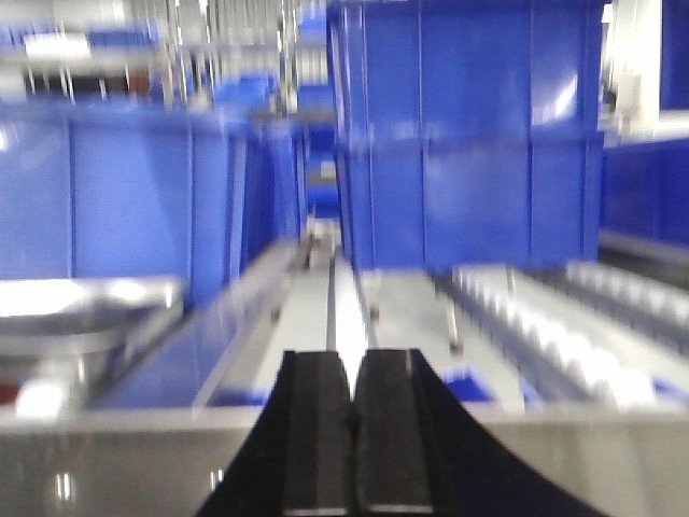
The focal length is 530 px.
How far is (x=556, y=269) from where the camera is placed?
721 millimetres

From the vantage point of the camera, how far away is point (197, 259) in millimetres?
485

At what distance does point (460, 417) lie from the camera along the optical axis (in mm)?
88

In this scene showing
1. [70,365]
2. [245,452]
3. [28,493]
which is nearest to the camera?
[245,452]

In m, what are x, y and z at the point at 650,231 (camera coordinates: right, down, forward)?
(0.462, -0.015, 0.809)

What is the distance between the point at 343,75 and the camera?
0.67 meters

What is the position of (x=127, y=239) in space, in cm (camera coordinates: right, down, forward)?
(-19.2, -0.1, 47.4)

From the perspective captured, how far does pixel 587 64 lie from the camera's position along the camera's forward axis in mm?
642

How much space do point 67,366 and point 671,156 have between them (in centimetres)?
78.8

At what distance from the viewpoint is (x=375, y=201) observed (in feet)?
2.16

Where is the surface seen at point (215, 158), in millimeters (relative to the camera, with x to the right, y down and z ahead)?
(-114, -74, 476)

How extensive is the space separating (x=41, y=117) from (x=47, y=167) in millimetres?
42

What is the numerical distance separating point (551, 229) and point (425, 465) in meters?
0.65

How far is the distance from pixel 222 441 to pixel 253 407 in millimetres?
27

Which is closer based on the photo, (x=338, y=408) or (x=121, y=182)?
(x=338, y=408)

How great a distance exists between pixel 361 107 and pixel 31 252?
1.286 ft

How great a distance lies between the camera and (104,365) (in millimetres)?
317

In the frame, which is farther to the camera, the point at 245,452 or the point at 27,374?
the point at 27,374

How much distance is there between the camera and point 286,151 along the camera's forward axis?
0.91m

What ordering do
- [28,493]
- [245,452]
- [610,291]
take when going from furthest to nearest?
[610,291] → [28,493] → [245,452]

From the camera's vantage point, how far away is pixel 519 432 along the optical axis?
21.3cm
